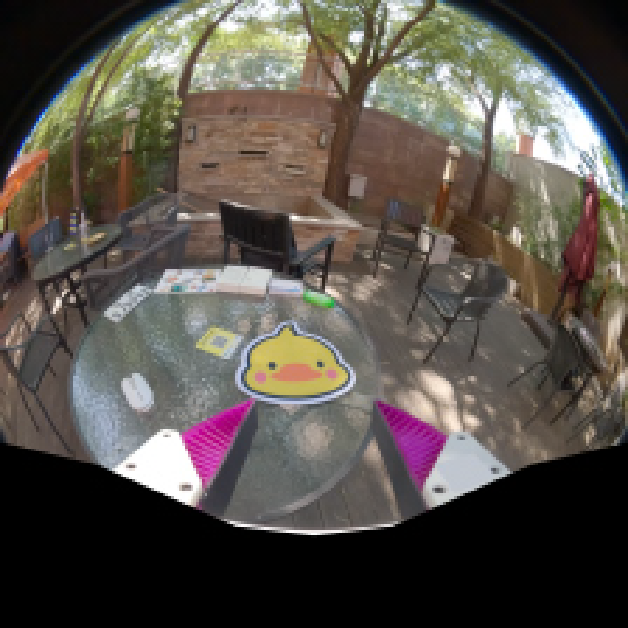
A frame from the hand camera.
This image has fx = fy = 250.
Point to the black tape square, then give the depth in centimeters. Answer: I'd need a view that shows the black tape square, and this one doesn't.
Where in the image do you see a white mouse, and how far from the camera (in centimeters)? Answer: (138, 391), 35.3 cm
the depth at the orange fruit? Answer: I can't spot any orange fruit.
